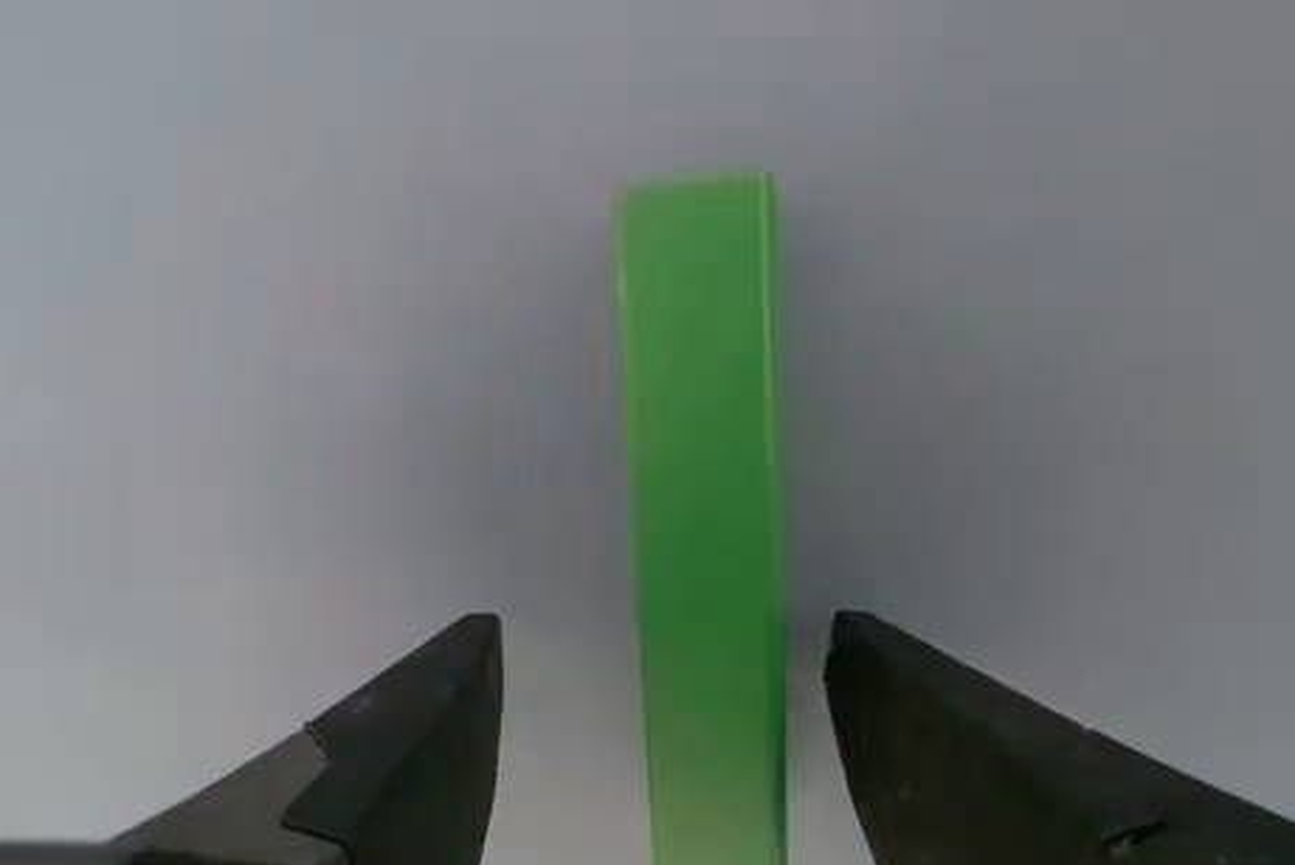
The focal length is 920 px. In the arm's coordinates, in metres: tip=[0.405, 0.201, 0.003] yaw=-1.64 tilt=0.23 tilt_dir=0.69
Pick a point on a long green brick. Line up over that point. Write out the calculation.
Long green brick: pixel (702, 528)
Where the gripper would land: (674, 666)
Error right in the picture ~ 0.004 m
Error up in the picture ~ 0.019 m
Picture right, in the arm's axes = (cos(yaw), sin(yaw)) = (cos(-1.64), sin(-1.64)) = (-0.069, -0.998)
Picture up, in the arm's axes = (-sin(yaw), cos(yaw)) = (0.998, -0.069)
Move = error right * picture right + error up * picture up = 0.004 * (-0.069, -0.998) + 0.019 * (0.998, -0.069) = (0.019, -0.005) m
New position = tip + move = (0.405, 0.201) + (0.019, -0.005) = (0.424, 0.196) m
Distance to move = sqrt(0.019**2 + (-0.005)**2) = 0.01965 m
Lined up to begin with (within 0.02 m)? 0.01965 < 0.02, so yes
